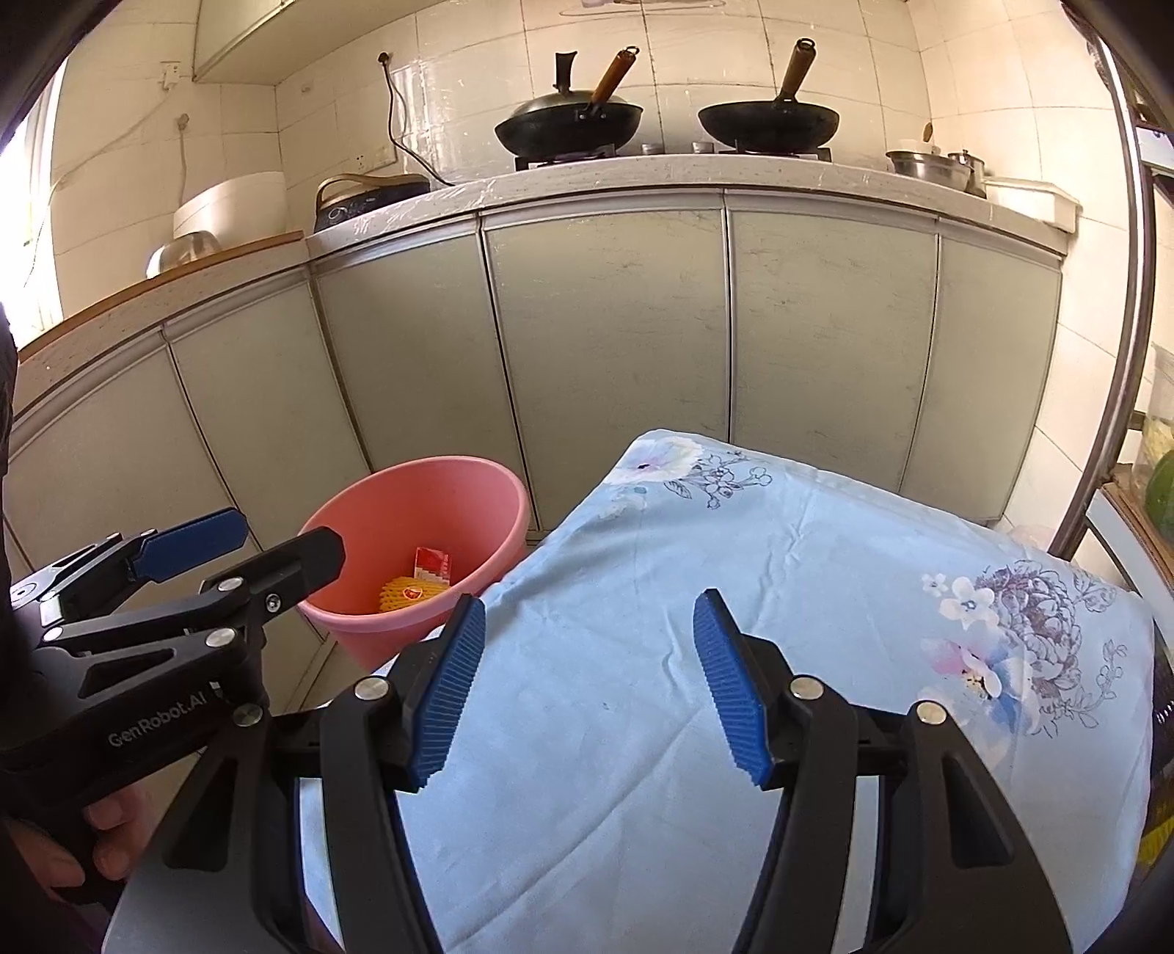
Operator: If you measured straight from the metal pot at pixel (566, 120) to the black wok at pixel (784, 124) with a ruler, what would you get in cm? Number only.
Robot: 42.4
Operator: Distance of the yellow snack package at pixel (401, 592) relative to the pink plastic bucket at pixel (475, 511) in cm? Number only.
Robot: 11.5
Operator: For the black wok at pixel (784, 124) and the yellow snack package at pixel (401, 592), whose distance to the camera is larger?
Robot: black wok
